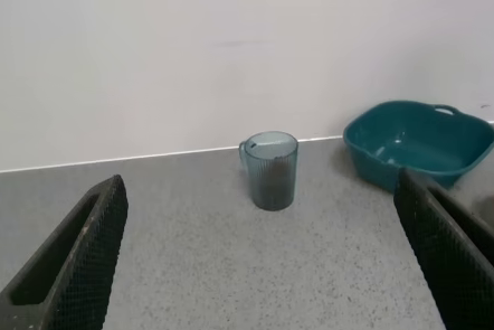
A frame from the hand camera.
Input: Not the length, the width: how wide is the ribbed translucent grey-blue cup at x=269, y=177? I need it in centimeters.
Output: It measures about 7.7 centimeters.
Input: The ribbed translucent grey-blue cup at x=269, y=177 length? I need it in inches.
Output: Roughly 5.1 inches at its longest.
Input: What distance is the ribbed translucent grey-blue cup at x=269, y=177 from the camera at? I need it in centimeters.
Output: 56.7 centimeters or so.
